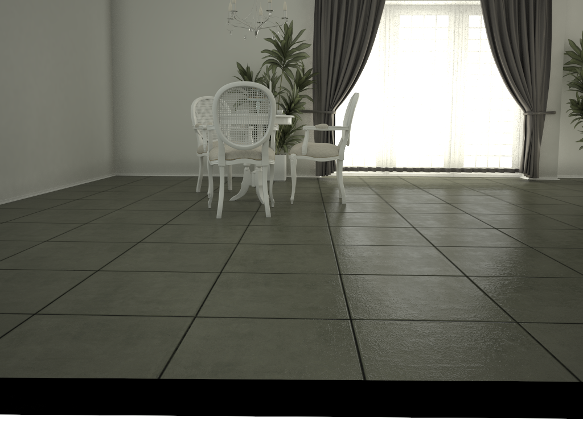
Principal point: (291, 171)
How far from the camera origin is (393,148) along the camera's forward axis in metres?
7.13

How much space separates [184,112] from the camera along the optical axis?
23.8 ft

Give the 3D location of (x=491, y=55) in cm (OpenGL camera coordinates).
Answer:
(278, 161, -699)

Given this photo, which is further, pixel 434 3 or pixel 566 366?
pixel 434 3

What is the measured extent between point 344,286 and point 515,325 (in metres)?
0.73

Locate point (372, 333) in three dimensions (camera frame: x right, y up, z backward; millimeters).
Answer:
(282, -568, -1758)

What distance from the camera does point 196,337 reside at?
1.72m

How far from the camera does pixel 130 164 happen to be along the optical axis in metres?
7.36

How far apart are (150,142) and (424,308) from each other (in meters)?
5.99

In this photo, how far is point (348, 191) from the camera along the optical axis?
5.69 m

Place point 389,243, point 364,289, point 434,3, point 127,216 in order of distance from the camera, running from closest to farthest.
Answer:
1. point 364,289
2. point 389,243
3. point 127,216
4. point 434,3

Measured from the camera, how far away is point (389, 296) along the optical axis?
2147 mm

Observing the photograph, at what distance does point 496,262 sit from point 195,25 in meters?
5.70

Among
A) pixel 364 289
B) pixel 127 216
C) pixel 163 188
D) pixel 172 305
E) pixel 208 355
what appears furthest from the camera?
pixel 163 188

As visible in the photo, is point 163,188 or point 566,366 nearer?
point 566,366

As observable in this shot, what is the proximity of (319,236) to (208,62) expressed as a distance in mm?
4582

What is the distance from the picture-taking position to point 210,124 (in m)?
4.06

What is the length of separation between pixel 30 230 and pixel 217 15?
4588 millimetres

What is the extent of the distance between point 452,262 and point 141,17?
19.8 feet

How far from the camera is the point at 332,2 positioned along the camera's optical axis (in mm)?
6894

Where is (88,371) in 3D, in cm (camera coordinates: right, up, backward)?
(-59, -59, -147)

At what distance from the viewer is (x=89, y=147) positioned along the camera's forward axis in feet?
21.4

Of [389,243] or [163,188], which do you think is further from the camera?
[163,188]
